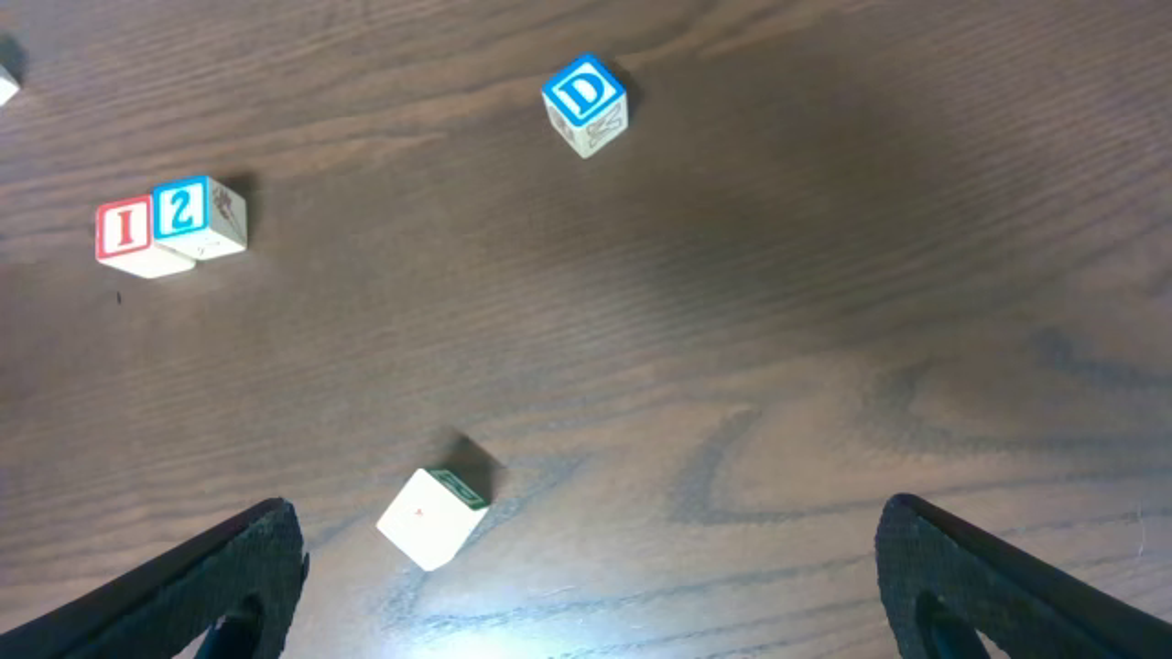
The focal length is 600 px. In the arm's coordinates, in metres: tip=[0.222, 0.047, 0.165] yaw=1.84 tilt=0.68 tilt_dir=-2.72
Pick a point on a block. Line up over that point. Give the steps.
Block: at (583, 94)
Where the gripper would land: (631, 500)
Error right in the picture ≈ -0.018 m
Error up in the picture ≈ 0.182 m
Picture right, in the arm's axes = (cos(yaw), sin(yaw)) = (cos(1.84), sin(1.84)) = (-0.266, 0.964)
Picture up, in the arm's axes = (-sin(yaw), cos(yaw)) = (-0.964, -0.266)
Move = error right · picture right + error up · picture up = -0.018 · (-0.266, 0.964) + 0.182 · (-0.964, -0.266) = (-0.171, -0.066) m
Goal = tip + move = (0.222, 0.047) + (-0.171, -0.066) = (0.051, -0.019) m
Distance to move = √((-0.171)² + (-0.066)²) = 0.183 m
Lined up to begin with (within 0.02 m)? 0.183 ≥ 0.02, so no
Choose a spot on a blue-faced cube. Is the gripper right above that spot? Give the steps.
Blue-faced cube: at (202, 211)
Where the gripper would land: (631, 500)
Error right in the picture ≈ -0.203 m
Error up in the picture ≈ 0.133 m
Picture right, in the arm's axes = (cos(yaw), sin(yaw)) = (cos(1.84), sin(1.84)) = (-0.266, 0.964)
Picture up, in the arm's axes = (-sin(yaw), cos(yaw)) = (-0.964, -0.266)
Move = error right · picture right + error up · picture up = -0.203 · (-0.266, 0.964) + 0.133 · (-0.964, -0.266) = (-0.074, -0.231) m
Goal = tip + move = (0.222, 0.047) + (-0.074, -0.231) = (0.148, -0.184) m
Distance to move = √((-0.074)² + (-0.231)²) = 0.243 m
Lined up (within 0.02 m)? 0.243 ≥ 0.02, so no
